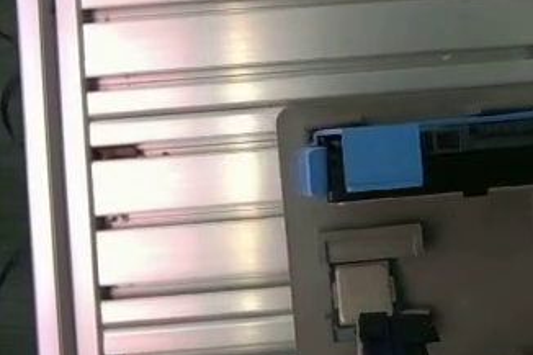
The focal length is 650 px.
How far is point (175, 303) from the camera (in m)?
0.372
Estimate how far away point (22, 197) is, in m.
1.192
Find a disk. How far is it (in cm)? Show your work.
Pixel: (468, 157)
Edges: (467, 117), (474, 195)
Size in the image = √((474 − 467)² + (195 − 117)²) = 78 px
Real size ≈ 2.7 cm
Distance = focal length × real size / size in the image = 650 × 2.7 / 78 = 22.5 cm
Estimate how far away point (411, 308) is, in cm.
36.5
